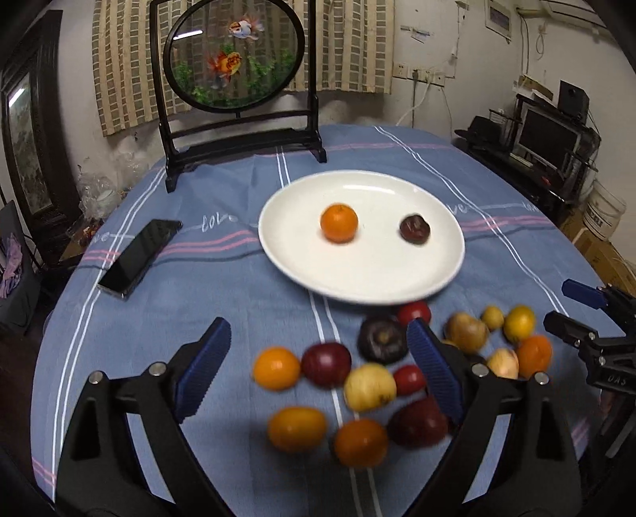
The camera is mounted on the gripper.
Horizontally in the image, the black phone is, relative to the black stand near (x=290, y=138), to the left.
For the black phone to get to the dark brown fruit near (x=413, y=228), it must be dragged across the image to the right.
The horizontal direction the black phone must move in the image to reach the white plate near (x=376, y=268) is right.
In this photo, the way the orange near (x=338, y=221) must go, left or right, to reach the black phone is left.
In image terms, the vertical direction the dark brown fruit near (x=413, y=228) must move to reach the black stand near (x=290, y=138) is up.
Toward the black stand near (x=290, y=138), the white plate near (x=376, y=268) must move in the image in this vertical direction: up.
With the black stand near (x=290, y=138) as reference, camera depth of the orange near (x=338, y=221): closer.
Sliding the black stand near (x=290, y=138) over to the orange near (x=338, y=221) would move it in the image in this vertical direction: down.
